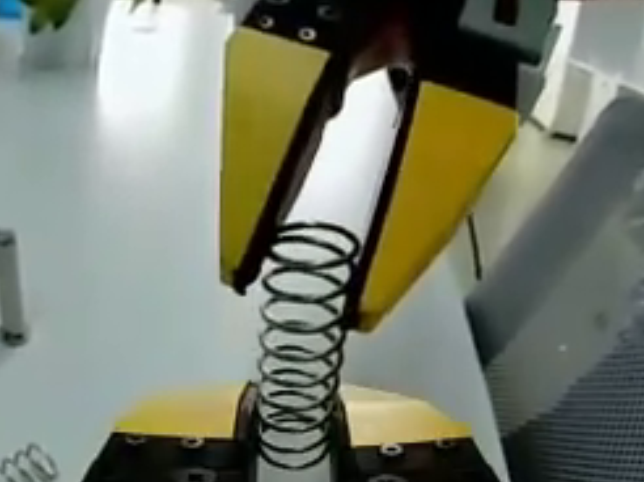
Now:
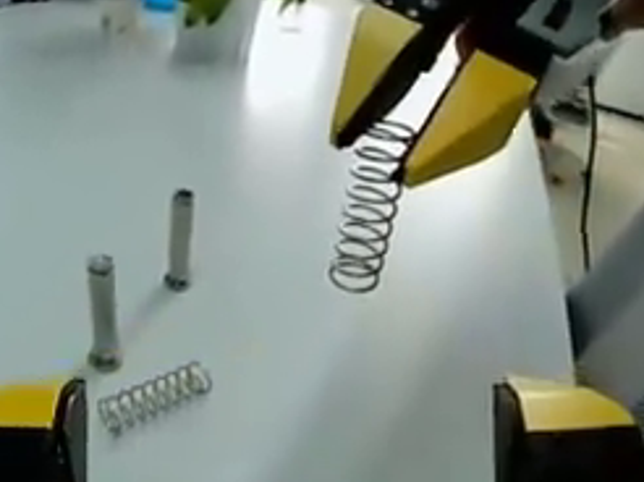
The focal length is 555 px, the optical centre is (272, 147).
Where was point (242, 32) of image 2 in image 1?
[91, 35]
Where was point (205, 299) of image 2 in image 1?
[49, 351]
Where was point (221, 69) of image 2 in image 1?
[70, 77]
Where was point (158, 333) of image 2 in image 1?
out of view
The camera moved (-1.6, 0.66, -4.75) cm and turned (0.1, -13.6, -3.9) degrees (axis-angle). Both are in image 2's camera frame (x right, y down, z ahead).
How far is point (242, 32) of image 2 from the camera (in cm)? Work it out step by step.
Match in image 1: (91, 35)
Lens distortion: too large to triangulate
Depth by eye ≈ 85.4 cm
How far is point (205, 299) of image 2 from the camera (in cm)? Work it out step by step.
Match in image 1: (49, 351)
Lens distortion: too large to triangulate
Depth by eye ≈ 30.2 cm
